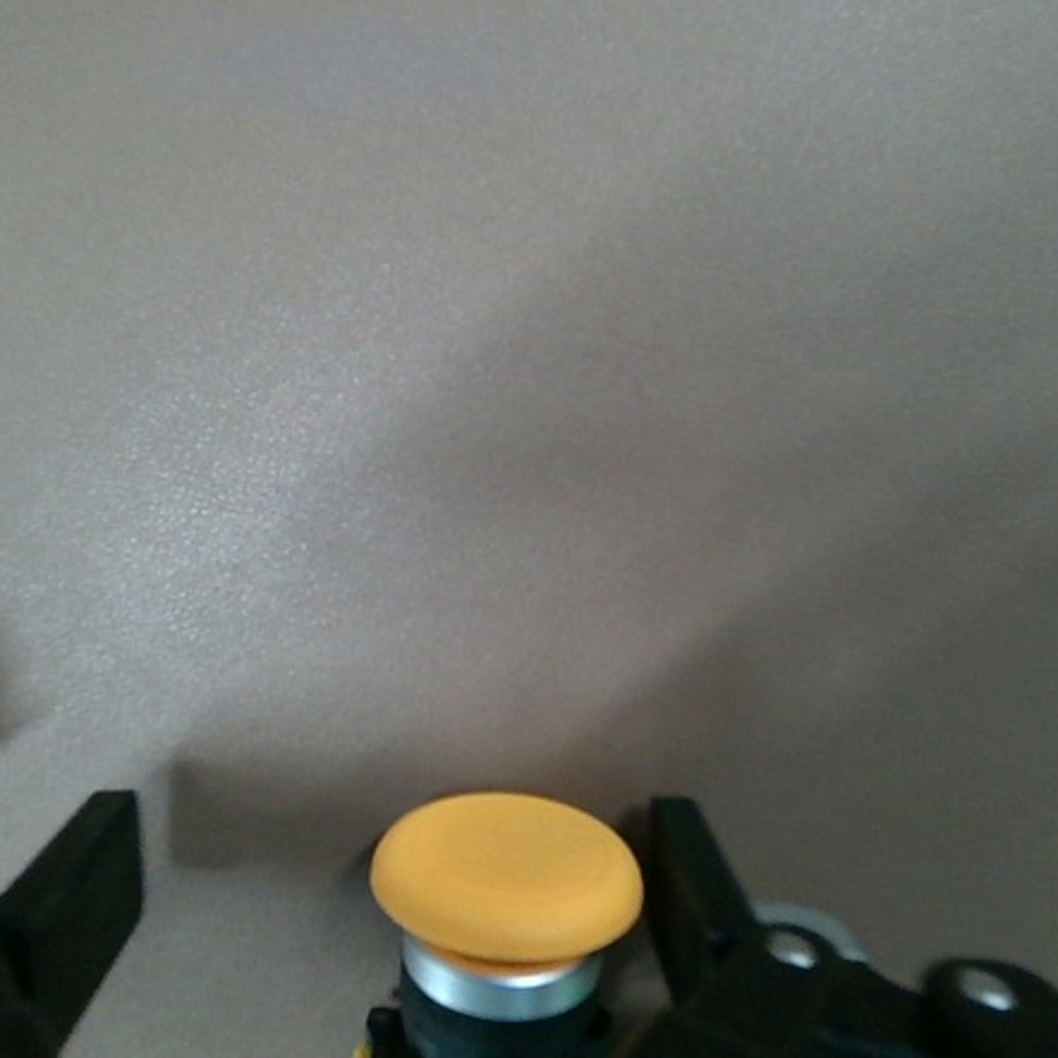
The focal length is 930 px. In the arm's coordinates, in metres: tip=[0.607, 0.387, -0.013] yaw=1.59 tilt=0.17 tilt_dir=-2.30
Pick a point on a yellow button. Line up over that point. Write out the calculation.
Yellow button: at (484, 877)
Where the gripper would land: (404, 824)
Offset right in the picture: about 0.018 m
Offset up in the picture: about 0.006 m (as if seen from straight overhead; perspective puts the point's pixel below the landing spot)
Picture right, in the arm's axes = (cos(yaw), sin(yaw)) = (cos(1.59), sin(1.59)) = (-0.019, 1.000)
Picture up, in the arm's axes = (-sin(yaw), cos(yaw)) = (-1.000, -0.019)
Move = offset right * picture right + offset up * picture up = 0.018 * (-0.019, 1.000) + 0.006 * (-1.000, -0.019) = (-0.006, 0.018) m
Target = tip + move = (0.607, 0.387) + (-0.006, 0.018) = (0.601, 0.405) m
Distance to move = sqrt((-0.006)^2 + 0.018^2) = 0.019 m
Lined up to begin with (within 0.02 m)? 0.019 < 0.02, so yes
